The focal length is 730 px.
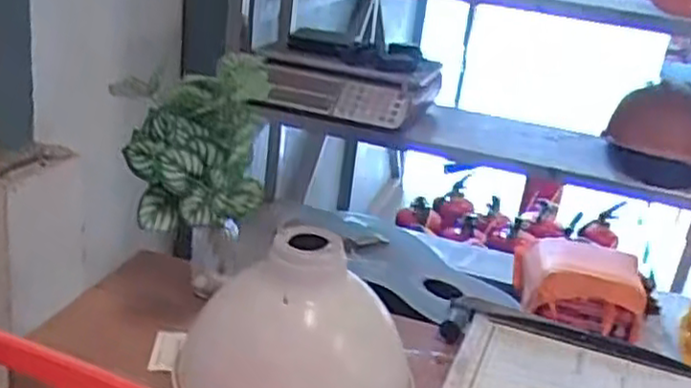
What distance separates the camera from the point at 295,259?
31.14 inches

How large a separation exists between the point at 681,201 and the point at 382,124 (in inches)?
22.61

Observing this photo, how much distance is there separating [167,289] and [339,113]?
1.611ft

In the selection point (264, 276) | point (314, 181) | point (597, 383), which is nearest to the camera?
point (264, 276)

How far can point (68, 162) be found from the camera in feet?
4.559

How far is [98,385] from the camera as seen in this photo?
513mm

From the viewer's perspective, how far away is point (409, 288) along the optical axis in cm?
130.7

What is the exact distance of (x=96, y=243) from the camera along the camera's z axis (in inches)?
57.43

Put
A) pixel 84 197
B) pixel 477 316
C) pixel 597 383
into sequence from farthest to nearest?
pixel 84 197 > pixel 477 316 > pixel 597 383

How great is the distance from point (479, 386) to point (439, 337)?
13.6 centimetres

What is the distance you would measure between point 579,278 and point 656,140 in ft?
0.894

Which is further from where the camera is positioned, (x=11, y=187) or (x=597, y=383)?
(x=11, y=187)

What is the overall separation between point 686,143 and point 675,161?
0.039 meters

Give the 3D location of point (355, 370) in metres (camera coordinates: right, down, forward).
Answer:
(0.011, 0.201, 0.835)

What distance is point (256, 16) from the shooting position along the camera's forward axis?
65.66 inches

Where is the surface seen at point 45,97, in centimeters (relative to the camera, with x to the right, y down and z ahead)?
(-82.7, -26.8, 201.9)

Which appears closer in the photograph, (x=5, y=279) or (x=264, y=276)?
(x=264, y=276)

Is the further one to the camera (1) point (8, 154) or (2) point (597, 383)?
(1) point (8, 154)

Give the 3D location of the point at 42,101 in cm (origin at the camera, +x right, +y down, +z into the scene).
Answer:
(-83.1, -25.3, 200.9)

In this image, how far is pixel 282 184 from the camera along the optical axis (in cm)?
232.6

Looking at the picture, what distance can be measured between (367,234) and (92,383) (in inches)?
38.32

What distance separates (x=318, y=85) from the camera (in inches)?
53.56

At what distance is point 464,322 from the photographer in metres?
0.991
